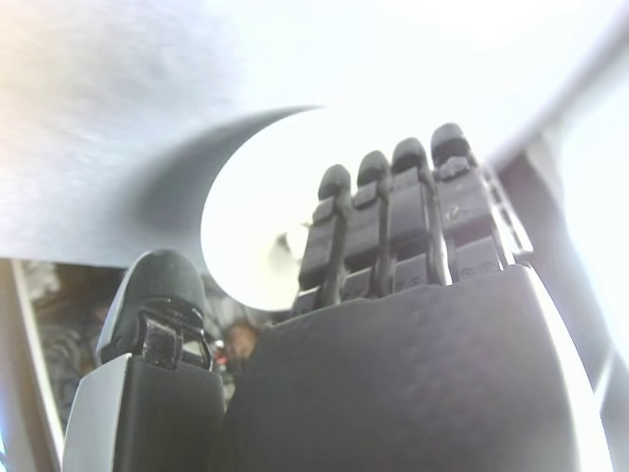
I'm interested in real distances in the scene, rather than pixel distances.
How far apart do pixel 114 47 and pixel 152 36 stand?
0.017 meters

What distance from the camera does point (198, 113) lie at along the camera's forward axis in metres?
0.201

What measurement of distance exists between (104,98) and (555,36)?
0.327 meters

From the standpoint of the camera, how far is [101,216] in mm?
276

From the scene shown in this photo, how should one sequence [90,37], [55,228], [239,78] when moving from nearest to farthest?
1. [90,37]
2. [239,78]
3. [55,228]

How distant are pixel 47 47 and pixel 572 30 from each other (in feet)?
1.152

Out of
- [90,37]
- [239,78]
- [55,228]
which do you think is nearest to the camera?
[90,37]

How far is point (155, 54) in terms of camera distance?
5.99 inches

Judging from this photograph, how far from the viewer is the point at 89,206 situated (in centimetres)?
25.4

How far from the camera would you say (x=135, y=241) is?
1.137 feet

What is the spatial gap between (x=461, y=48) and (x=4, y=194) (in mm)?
324

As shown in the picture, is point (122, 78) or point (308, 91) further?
point (308, 91)

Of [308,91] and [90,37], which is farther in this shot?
[308,91]

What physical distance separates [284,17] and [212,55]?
0.135ft

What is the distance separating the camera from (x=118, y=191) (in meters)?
0.250

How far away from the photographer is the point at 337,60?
0.199 m

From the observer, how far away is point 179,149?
228mm

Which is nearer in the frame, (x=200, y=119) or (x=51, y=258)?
(x=200, y=119)

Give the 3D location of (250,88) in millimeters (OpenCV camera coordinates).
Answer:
(-52, -99, 195)

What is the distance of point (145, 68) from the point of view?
158 mm

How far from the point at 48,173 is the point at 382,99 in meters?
0.237

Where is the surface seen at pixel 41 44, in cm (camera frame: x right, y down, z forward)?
(-12.1, -8.5, 12.8)

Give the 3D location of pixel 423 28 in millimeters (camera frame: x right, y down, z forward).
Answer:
(54, -138, 199)
